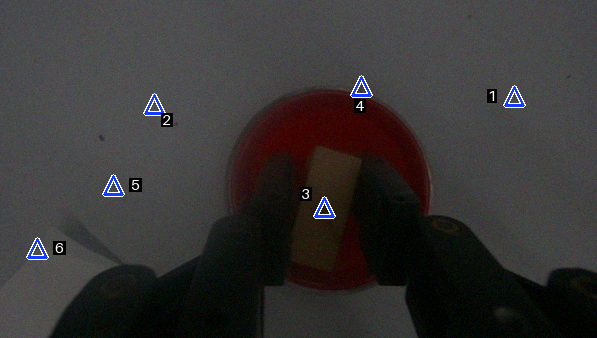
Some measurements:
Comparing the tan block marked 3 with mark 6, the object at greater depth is mark 6.
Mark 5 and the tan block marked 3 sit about 9.1 cm from each other.
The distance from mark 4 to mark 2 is 9.0 cm.
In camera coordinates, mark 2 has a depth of 13.1 cm.
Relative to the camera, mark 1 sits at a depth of 14.0 cm.
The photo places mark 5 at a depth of 12.6 cm.
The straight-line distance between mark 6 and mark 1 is 21.5 cm.
